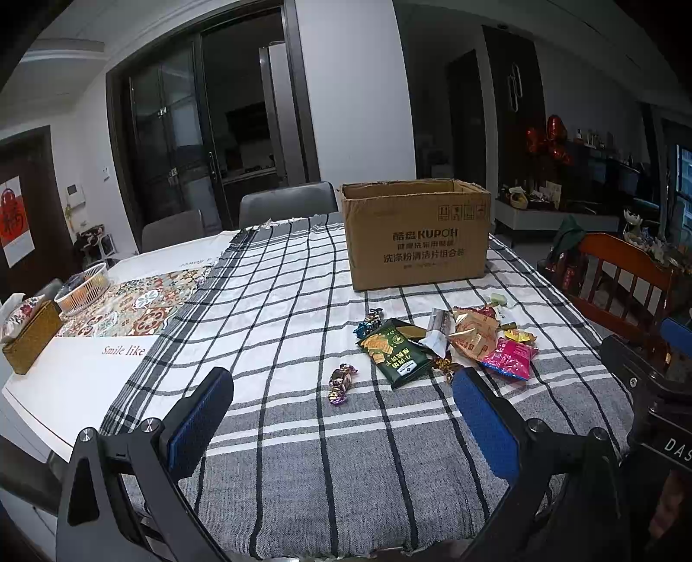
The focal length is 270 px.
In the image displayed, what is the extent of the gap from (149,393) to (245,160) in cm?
339.7

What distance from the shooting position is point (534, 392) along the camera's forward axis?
217 mm

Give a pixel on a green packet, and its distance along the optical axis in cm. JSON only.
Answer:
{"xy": [396, 357], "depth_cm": 28.2}

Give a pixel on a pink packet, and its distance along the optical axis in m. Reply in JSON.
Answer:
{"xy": [508, 359], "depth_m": 0.238}

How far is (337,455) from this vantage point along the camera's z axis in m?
0.208

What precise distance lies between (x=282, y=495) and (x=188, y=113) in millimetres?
2067

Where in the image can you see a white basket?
(84,287)

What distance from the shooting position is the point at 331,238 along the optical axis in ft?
2.188

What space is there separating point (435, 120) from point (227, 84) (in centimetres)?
281.5

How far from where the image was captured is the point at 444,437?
20.6 centimetres

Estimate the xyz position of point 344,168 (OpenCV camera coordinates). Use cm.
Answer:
(1.3, -76.2, 148.5)

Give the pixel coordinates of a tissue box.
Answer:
(28,333)

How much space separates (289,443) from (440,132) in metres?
3.982

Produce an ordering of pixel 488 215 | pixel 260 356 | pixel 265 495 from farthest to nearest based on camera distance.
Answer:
pixel 488 215
pixel 260 356
pixel 265 495

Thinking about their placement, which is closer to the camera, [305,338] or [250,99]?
[305,338]

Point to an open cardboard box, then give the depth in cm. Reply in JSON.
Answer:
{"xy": [418, 235], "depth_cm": 37.8}

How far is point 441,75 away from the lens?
8.257 ft

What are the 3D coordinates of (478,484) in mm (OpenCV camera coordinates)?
(113, 159, 158)

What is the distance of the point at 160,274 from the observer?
25.84 inches

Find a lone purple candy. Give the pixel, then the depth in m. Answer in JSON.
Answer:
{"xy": [341, 383], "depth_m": 0.263}

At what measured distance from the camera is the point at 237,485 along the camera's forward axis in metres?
0.182

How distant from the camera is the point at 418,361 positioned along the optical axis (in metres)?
0.268

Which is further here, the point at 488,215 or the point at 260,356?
the point at 488,215
